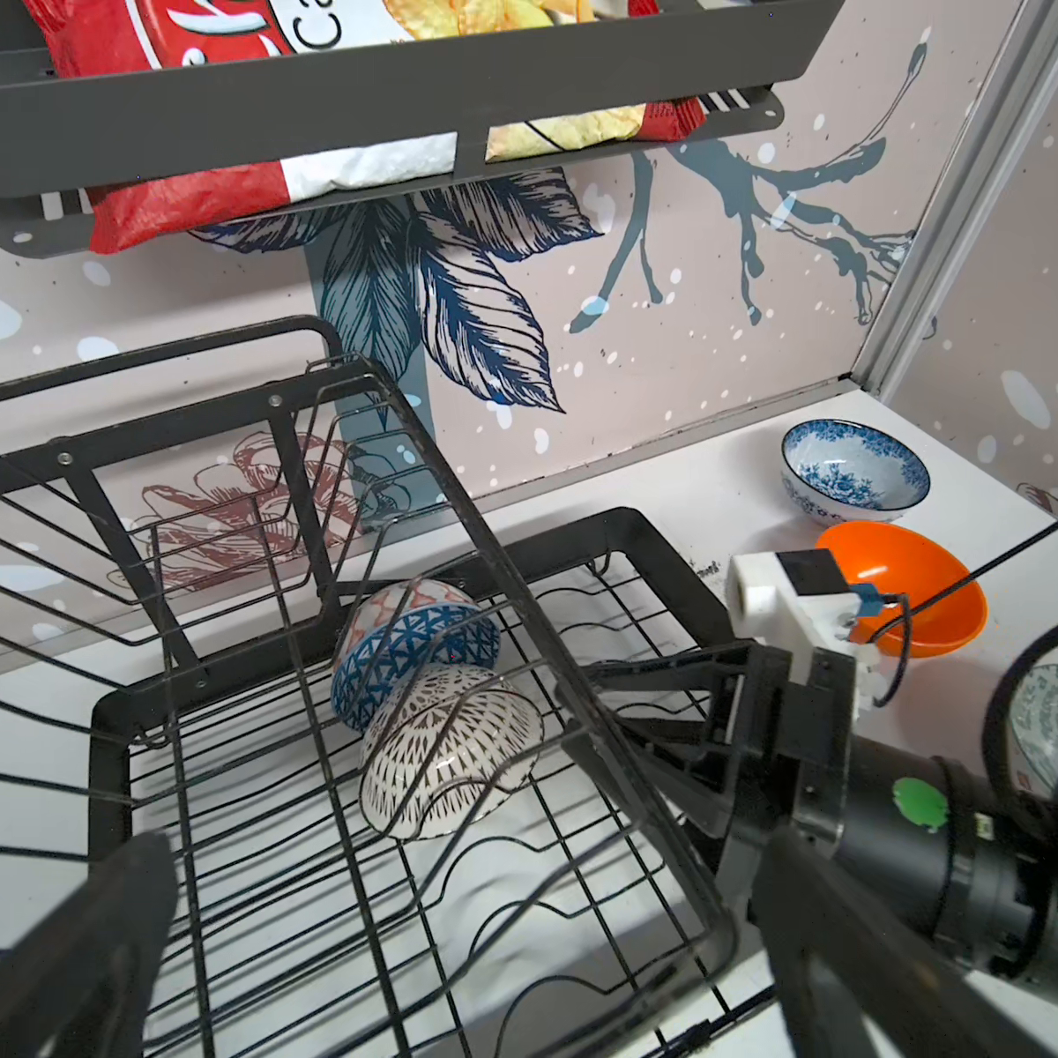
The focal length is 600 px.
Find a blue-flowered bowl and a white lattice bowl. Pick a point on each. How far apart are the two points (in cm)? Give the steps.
Blue-flowered bowl: at (370, 670), depth ≈ 34.8 cm
White lattice bowl: at (500, 725), depth ≈ 33.9 cm
Difference in the image plane ≈ 8.0 cm
Depth difference = 34.8 − 33.9 = 0.9 cm
Straight-line distance = √(difference in the image plane² + depth difference²) = √(8.0² + 0.9²) = 8.1 cm
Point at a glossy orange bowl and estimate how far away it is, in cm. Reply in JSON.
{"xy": [882, 553], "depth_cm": 47.7}
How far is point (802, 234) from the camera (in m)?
0.591
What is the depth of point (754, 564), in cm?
28.8
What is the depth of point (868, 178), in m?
0.576
